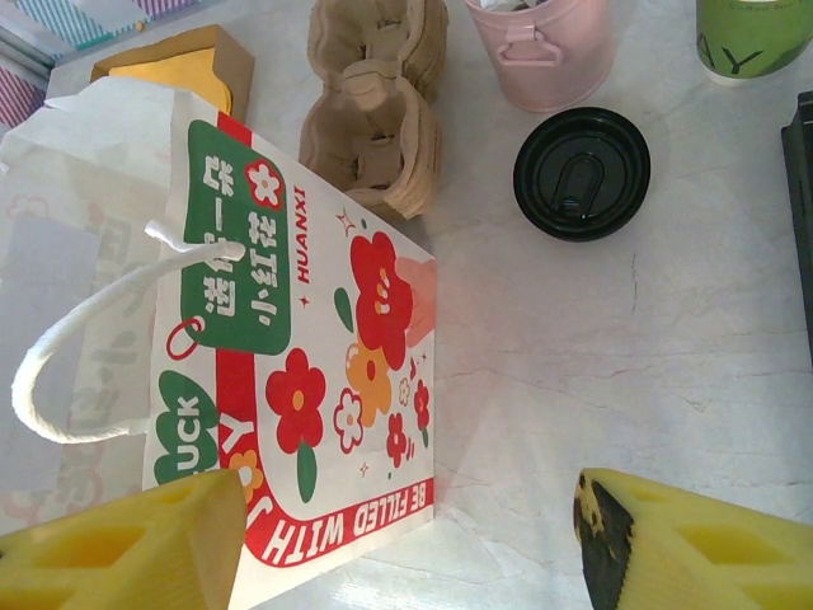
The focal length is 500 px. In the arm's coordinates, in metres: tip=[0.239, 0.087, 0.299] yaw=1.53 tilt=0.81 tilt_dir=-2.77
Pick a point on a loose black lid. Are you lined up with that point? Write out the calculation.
Loose black lid: at (582, 172)
Spot straight below the gripper: (568, 457)
Error right in the image ≈ 0.032 m
Error up in the image ≈ 0.197 m
Image right, in the arm's axes = (cos(yaw), sin(yaw)) = (cos(1.53), sin(1.53)) = (0.041, 0.999)
Image up, in the arm's axes = (-sin(yaw), cos(yaw)) = (-0.999, 0.041)
Move = error right × image right + error up × image up = 0.032 × (0.041, 0.999) + 0.197 × (-0.999, 0.041) = (-0.195, 0.040) m
New position = tip + move = (0.239, 0.087) + (-0.195, 0.040) = (0.044, 0.127) m
Length of the move = √((-0.195)² + 0.040²) = 0.199 m
Lined up (within 0.02 m)? 0.199 ≥ 0.02, so no
